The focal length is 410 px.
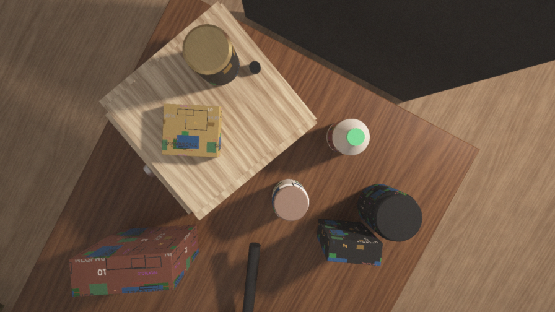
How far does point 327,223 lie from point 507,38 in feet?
1.620

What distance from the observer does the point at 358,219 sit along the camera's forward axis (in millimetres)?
846

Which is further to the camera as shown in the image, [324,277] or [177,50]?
[324,277]

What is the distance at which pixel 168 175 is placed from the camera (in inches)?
26.07

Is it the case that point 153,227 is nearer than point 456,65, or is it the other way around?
point 153,227

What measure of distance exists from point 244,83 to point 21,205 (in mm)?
1445

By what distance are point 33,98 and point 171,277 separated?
4.472 feet

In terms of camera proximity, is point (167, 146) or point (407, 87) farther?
point (407, 87)

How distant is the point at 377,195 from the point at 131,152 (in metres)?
0.498

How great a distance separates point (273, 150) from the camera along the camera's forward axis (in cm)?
66.1

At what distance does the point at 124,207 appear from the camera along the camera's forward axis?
0.841m

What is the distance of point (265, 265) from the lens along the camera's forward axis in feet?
2.784

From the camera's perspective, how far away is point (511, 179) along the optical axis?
166.9 centimetres

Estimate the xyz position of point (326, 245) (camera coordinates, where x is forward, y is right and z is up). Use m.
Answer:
(0.698, 0.085, -0.154)

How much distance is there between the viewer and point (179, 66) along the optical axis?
0.654 metres

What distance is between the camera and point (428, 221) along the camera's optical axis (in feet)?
2.778

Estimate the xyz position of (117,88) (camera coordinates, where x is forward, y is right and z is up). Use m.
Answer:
(0.655, -0.258, 0.108)
